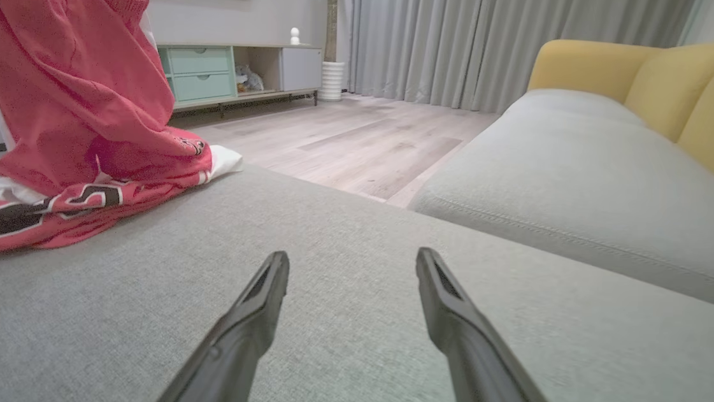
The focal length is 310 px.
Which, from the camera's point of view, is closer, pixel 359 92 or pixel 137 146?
pixel 137 146

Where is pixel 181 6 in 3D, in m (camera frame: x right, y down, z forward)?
(-1.169, -1.300, 2.167)

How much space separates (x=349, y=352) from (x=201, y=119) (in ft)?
8.316

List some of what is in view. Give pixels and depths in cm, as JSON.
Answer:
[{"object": "white ribbed pot", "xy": [333, 81], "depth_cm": 330.1}]

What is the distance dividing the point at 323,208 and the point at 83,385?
245mm

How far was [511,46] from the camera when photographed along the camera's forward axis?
312.5 cm

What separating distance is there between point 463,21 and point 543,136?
2.975m

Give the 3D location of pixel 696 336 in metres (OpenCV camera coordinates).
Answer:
(0.231, 0.090, 0.200)

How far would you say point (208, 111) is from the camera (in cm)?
256.6

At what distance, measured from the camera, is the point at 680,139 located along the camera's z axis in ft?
3.653

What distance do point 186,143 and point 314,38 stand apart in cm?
338.7

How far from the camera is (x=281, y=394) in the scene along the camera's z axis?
142mm

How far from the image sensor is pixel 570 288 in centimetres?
23.7

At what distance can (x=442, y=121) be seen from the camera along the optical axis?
283.4cm

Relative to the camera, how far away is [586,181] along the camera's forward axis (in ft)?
1.711

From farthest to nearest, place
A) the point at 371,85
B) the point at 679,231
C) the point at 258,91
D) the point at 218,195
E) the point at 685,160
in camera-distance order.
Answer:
the point at 371,85
the point at 258,91
the point at 685,160
the point at 679,231
the point at 218,195

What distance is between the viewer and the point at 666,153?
0.787 metres

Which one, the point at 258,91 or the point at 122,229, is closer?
the point at 122,229
